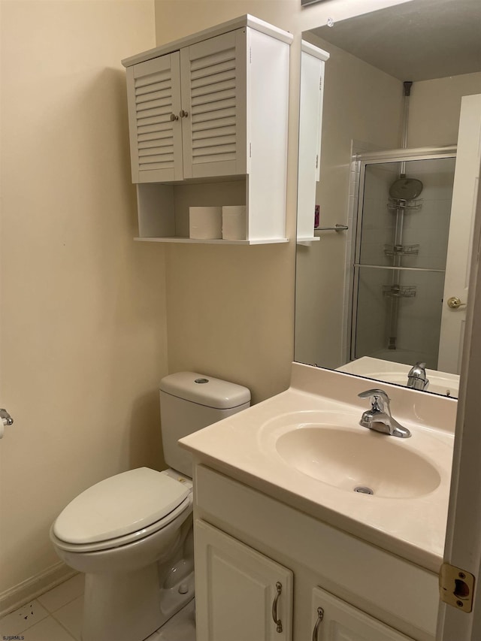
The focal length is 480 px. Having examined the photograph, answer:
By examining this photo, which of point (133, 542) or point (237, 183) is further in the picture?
point (237, 183)

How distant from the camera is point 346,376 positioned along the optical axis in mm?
1513

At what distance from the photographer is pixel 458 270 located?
127 cm

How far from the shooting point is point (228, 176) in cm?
148

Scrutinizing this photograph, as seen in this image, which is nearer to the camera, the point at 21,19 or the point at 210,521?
the point at 210,521

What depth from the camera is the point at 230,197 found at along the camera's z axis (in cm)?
174

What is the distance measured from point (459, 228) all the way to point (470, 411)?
87cm

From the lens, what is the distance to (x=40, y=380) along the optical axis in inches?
68.5

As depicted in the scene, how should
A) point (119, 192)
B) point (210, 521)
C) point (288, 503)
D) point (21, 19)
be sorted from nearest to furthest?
1. point (288, 503)
2. point (210, 521)
3. point (21, 19)
4. point (119, 192)

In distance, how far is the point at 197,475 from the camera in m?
1.26

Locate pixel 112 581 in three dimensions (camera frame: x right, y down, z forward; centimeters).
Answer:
(-42, 86, 157)

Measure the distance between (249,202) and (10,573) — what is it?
1582mm

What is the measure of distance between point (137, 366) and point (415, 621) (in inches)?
56.4

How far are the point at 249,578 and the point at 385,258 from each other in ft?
3.08

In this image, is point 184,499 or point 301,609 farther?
point 184,499

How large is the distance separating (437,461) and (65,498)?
1413 mm

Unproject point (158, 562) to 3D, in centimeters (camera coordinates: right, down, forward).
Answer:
(-30, 90, 178)

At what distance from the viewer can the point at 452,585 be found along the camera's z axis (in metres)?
0.56

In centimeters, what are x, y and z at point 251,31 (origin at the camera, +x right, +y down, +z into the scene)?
(3, -82, 135)

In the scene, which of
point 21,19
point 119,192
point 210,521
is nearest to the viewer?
point 210,521

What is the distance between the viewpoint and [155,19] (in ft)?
6.17

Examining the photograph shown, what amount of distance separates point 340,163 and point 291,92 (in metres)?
0.28

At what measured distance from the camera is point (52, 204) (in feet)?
5.50
